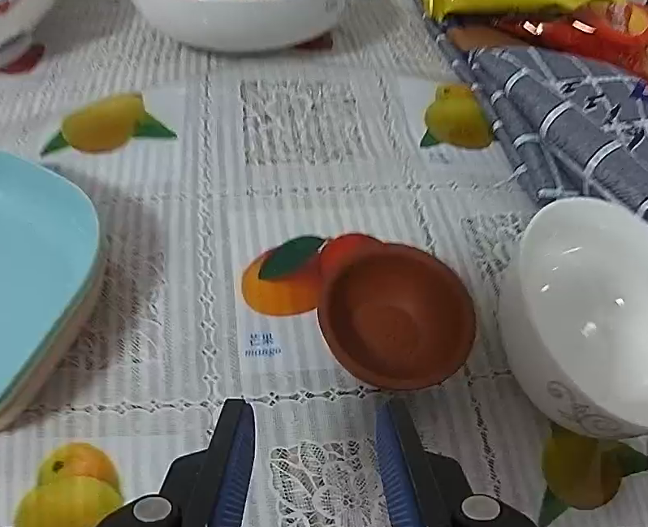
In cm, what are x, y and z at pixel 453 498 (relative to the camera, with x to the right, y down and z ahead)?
(2.3, 4.1, 7.9)

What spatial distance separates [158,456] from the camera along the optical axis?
19.6 centimetres

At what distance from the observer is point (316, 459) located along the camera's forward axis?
8.09 inches

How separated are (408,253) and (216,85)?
19.0 centimetres

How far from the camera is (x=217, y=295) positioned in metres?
0.243

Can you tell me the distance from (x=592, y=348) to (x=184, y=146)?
0.891ft

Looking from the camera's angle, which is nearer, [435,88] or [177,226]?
[177,226]

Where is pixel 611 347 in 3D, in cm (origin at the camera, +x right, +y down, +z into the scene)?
(16.6, 4.7, 25.3)

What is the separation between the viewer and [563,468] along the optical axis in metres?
0.213

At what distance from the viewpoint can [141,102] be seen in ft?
0.996

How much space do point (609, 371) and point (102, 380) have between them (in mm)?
267

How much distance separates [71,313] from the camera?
7.54 inches

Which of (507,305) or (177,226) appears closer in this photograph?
(507,305)

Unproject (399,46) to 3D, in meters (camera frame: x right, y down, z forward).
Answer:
(0.064, -0.186, 0.397)

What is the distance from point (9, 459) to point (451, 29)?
457 mm

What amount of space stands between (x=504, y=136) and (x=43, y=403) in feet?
1.071

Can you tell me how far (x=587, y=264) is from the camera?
0.246 m

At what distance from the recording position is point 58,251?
228 millimetres

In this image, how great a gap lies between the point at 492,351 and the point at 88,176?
25.1 centimetres

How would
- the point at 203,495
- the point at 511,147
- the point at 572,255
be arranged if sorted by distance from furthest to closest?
the point at 511,147 > the point at 572,255 > the point at 203,495

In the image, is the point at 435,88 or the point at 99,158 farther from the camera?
the point at 435,88

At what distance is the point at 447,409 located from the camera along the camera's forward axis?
225 millimetres

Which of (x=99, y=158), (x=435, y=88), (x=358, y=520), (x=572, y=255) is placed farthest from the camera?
(x=435, y=88)
